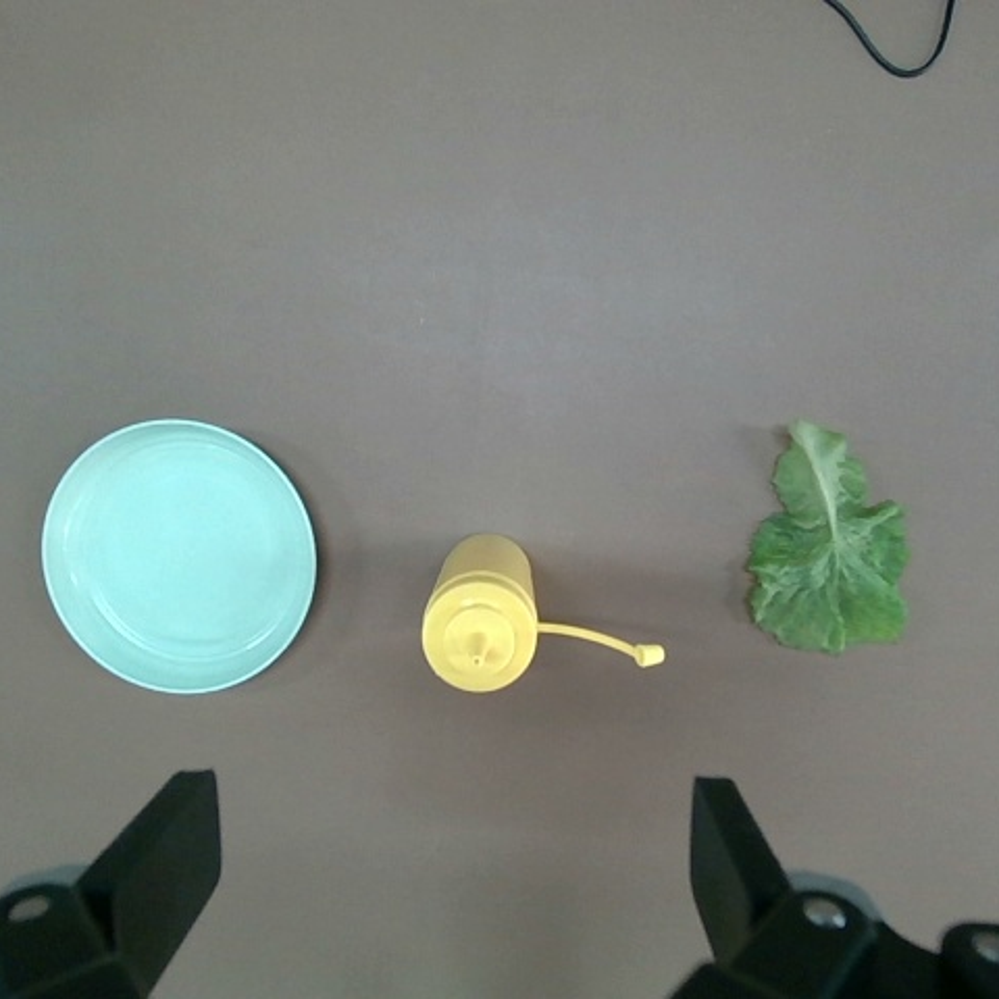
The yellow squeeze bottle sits 26.1 cm from the gripper's fingertips.
